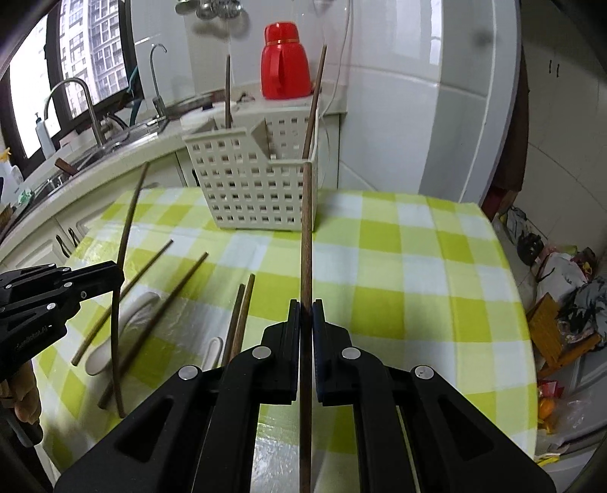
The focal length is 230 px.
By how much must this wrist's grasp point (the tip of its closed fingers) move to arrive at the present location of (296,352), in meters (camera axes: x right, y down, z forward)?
(-0.004, 0.001, -0.048)

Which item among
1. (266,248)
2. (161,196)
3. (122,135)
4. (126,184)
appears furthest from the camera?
(122,135)

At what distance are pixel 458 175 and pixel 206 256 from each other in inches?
21.42

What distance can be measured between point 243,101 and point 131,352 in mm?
676

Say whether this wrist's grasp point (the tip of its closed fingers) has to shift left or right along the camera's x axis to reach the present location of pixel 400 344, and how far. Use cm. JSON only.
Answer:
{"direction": "right", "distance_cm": 9.1}

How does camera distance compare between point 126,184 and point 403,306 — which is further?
point 126,184

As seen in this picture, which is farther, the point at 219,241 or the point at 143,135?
the point at 143,135

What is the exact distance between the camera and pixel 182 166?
0.506m

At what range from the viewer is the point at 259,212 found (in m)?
0.289

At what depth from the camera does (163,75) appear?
2.138 feet

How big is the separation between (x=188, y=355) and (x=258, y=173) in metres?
0.209

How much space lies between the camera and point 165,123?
1.696 ft

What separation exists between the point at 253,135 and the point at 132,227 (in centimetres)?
30.3

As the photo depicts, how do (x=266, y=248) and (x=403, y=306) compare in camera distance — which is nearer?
(x=403, y=306)

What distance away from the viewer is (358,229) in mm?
311

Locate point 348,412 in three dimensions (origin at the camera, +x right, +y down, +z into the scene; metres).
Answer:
(0.037, 0.136, 0.161)

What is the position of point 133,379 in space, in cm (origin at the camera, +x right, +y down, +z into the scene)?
(-18.5, 13.9, 17.2)

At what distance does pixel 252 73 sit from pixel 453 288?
91.2 cm

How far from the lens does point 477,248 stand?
10.80 inches

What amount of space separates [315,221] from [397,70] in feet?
1.132

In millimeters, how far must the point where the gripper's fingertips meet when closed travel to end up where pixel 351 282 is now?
134

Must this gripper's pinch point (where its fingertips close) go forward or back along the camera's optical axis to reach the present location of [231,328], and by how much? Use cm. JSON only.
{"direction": "forward", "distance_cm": 9.0}

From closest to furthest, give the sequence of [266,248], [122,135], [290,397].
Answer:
[290,397] → [266,248] → [122,135]

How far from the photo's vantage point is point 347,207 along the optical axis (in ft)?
1.131

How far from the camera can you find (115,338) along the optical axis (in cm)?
12.8

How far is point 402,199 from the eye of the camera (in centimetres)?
35.7

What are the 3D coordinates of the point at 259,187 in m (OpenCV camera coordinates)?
(-0.053, -0.073, 0.262)
